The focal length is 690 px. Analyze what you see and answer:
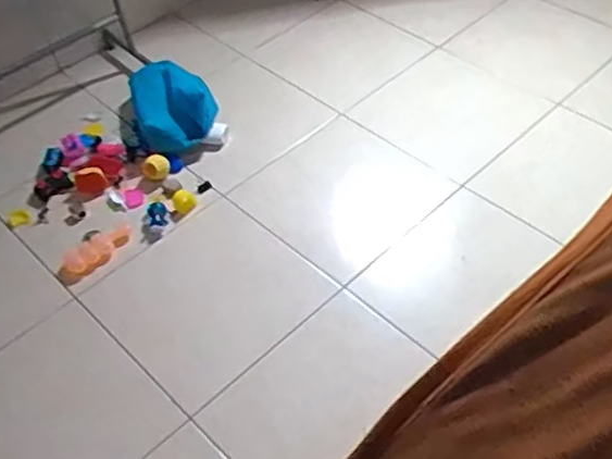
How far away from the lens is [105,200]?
171.9 cm

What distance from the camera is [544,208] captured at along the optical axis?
1.68m

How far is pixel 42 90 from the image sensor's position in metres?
2.08

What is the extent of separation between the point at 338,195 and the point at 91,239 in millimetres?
661

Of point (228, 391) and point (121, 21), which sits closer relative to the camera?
point (228, 391)

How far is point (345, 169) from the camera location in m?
1.91

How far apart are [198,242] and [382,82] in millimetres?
763

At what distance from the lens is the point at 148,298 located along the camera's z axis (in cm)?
153.4

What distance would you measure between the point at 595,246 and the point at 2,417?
3.790 ft

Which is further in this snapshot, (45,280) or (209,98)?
(209,98)

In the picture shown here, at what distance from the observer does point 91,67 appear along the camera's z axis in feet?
7.04

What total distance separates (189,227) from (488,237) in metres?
0.71

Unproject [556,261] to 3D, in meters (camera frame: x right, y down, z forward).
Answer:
(0.270, 0.035, 0.731)

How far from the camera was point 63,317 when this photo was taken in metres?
1.52

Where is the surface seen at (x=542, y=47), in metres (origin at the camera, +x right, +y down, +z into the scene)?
(0.709, -0.545, 2.029)

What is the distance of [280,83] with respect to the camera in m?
2.06

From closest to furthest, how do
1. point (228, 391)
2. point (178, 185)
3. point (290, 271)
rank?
point (228, 391) → point (290, 271) → point (178, 185)

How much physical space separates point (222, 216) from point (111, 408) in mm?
534

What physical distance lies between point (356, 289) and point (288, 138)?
1.702 ft

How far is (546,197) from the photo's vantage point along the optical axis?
1.68m

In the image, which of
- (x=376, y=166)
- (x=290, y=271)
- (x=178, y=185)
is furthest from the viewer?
(x=376, y=166)

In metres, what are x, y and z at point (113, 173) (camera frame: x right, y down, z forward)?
(-0.488, -0.142, 1.782)

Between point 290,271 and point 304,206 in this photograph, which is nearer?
point 290,271
